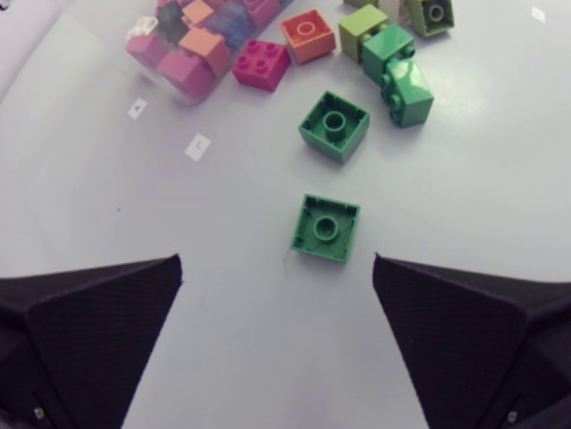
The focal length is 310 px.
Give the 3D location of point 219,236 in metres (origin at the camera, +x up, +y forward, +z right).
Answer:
(-0.015, 0.202, -0.043)

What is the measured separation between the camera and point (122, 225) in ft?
0.730

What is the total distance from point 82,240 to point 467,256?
294mm

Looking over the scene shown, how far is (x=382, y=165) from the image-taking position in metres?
0.186

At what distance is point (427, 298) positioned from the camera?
7.4 cm

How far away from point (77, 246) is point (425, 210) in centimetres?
27.7

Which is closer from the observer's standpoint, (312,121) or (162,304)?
(162,304)

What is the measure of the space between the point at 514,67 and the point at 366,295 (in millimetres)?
207

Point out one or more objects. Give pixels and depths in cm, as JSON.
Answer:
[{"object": "small green square brick", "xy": [326, 228], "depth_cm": 17.6}]

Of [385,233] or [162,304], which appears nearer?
[162,304]

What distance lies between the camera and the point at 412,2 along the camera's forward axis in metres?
0.173

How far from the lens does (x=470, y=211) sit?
0.168 meters

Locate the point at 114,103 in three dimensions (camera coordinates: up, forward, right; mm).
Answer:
(105, 255, -167)

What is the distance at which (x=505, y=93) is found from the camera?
0.174 meters

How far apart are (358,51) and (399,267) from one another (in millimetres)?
165

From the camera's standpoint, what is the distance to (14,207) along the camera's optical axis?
0.890 ft

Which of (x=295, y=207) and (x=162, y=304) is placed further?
(x=295, y=207)

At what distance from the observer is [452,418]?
5.6 cm
